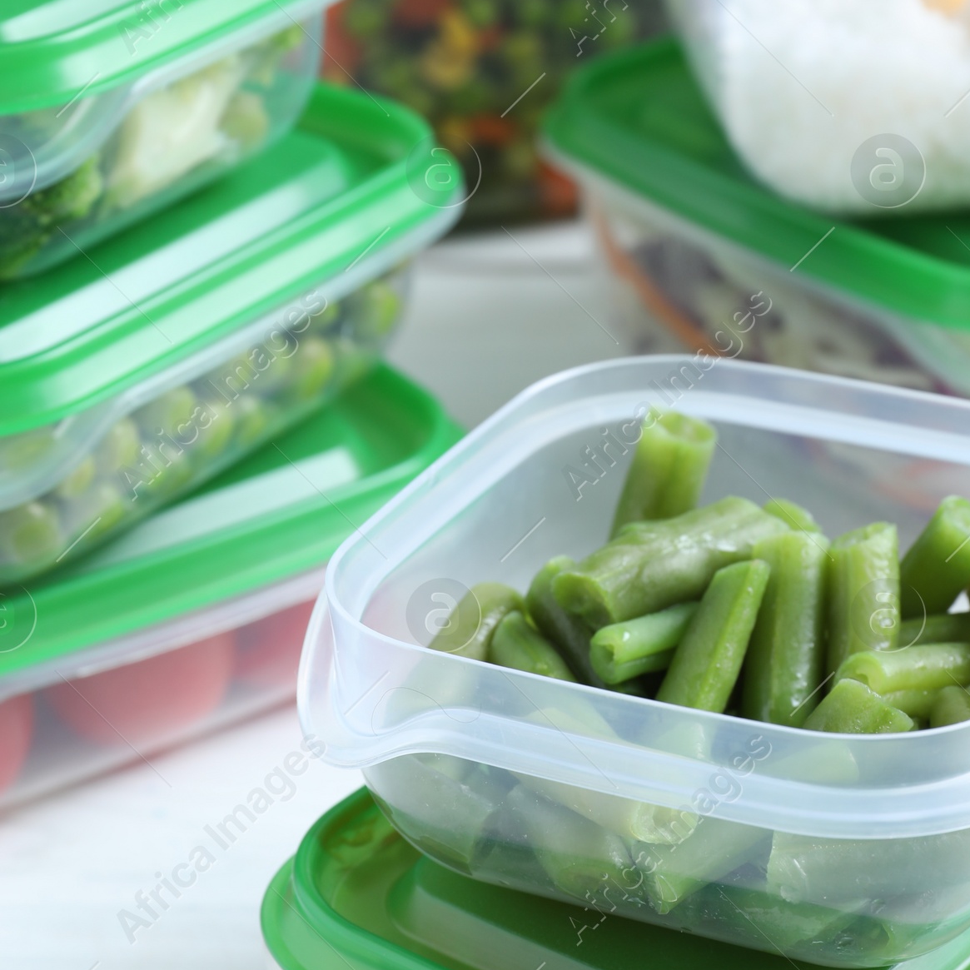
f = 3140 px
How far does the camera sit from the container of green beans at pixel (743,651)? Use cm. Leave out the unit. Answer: 53
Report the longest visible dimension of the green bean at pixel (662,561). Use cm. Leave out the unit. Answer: 4
